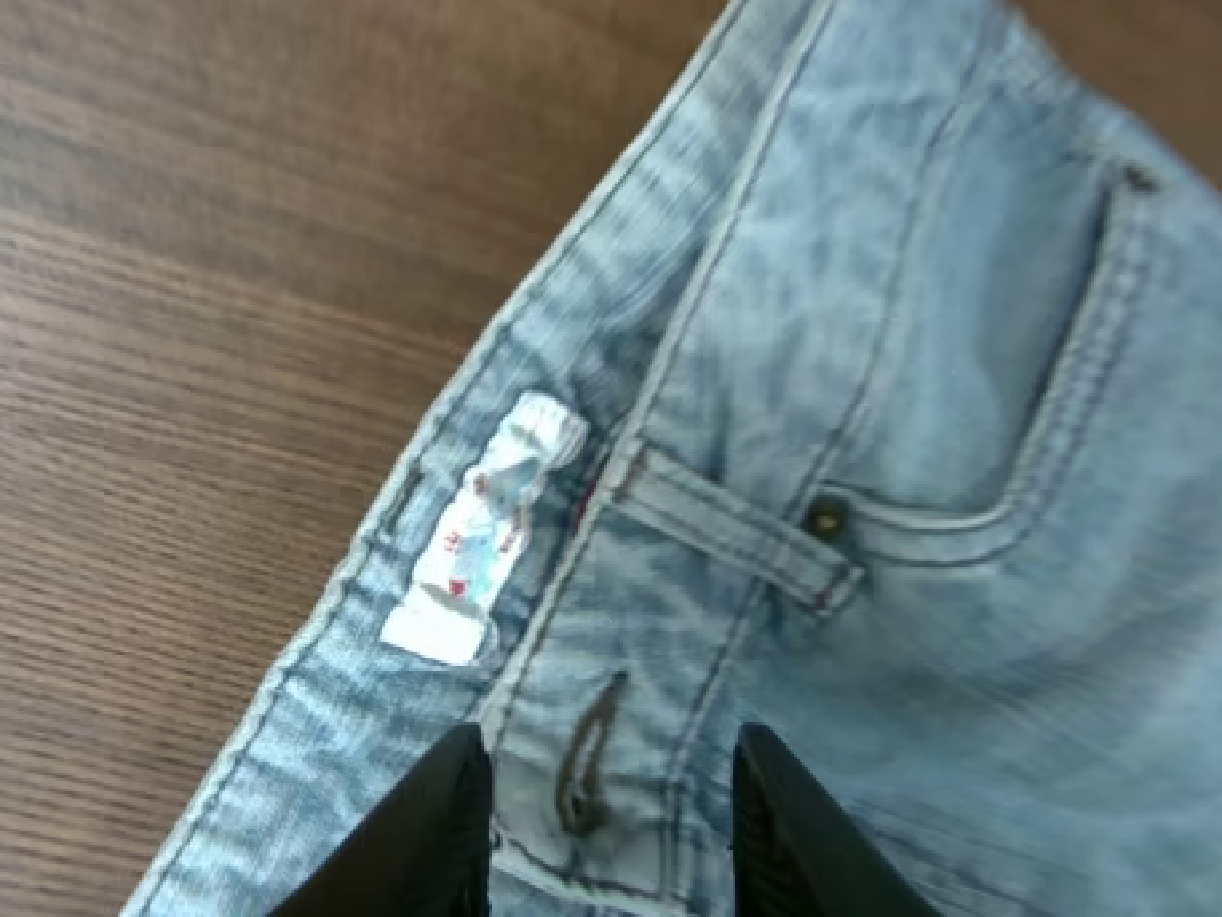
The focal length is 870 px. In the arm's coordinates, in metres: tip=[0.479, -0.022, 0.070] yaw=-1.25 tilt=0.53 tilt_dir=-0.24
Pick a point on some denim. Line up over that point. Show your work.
Denim: pixel (899, 306)
Going straight down, the gripper lands at: (501, 635)
Offset right in the image: about 0.083 m
Offset up in the image: about 0.065 m
Image right, in the arm's axes = (cos(yaw), sin(yaw)) = (cos(-1.25), sin(-1.25)) = (0.315, -0.949)
Image up, in the arm's axes = (-sin(yaw), cos(yaw)) = (0.949, 0.315)
Move = offset right * image right + offset up * image up = 0.083 * (0.315, -0.949) + 0.065 * (0.949, 0.315) = (0.088, -0.058) m
New position = tip + move = (0.479, -0.022) + (0.088, -0.058) = (0.567, -0.080) m
Distance to move = sqrt(0.088^2 + (-0.058)^2) = 0.105 m
Lined up already (within 0.02 m)? 0.105 >= 0.02, so no
